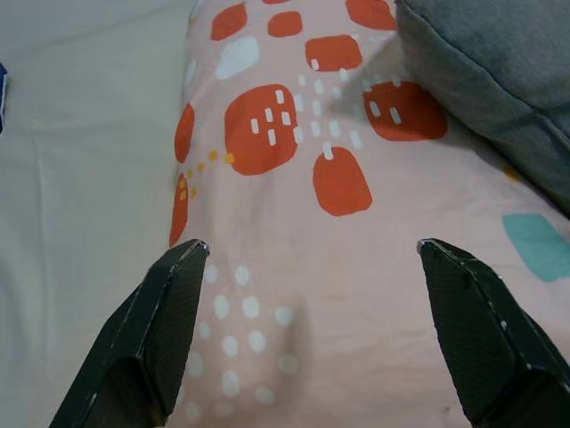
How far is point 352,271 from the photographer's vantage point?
238 millimetres

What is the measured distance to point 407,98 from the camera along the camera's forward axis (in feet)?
0.995

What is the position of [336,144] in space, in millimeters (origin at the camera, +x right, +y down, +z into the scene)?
(37, -55, 282)

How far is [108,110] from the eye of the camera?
1.928 feet

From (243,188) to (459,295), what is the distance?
21.1 centimetres

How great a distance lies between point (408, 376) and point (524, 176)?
0.578 feet

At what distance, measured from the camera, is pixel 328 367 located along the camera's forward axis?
0.227 m

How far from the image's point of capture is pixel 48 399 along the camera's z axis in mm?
375

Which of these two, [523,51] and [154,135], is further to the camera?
[154,135]

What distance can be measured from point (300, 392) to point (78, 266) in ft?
1.159

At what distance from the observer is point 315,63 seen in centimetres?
33.6

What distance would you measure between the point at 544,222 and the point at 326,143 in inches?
6.65

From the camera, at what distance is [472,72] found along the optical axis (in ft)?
0.718

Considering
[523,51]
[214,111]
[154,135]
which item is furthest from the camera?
[154,135]

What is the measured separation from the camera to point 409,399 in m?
0.232

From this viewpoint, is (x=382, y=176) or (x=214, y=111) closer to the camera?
(x=382, y=176)

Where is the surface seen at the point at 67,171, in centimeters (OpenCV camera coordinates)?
(-33.0, -6.3, 53.5)

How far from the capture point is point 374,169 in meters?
0.268

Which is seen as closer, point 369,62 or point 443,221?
point 443,221

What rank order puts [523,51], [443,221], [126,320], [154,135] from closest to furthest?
[126,320], [523,51], [443,221], [154,135]

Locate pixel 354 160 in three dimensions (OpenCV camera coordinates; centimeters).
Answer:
(5.0, -4.0, 27.3)

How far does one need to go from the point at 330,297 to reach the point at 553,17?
0.722 ft

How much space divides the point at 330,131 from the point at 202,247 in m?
0.204
